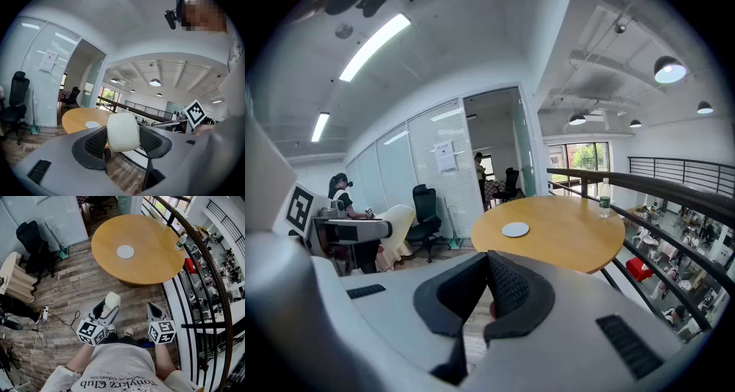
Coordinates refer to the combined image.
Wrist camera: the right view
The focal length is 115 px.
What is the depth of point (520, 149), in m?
2.283
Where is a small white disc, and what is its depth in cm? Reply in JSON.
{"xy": [515, 229], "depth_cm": 63.6}
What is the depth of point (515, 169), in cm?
458.6
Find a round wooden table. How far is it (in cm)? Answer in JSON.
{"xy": [581, 229], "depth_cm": 49.0}
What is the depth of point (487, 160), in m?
4.685
